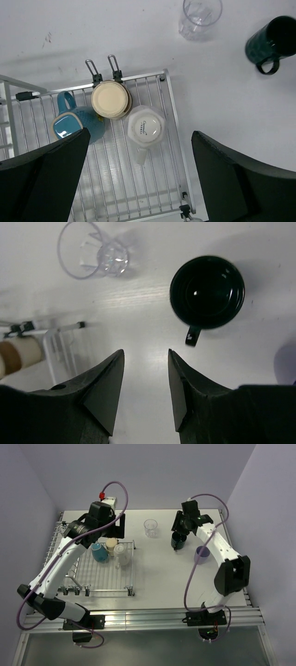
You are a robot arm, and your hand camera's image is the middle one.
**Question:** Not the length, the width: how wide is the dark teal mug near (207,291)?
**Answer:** about 8.7 cm

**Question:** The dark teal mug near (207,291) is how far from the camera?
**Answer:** about 29.2 cm

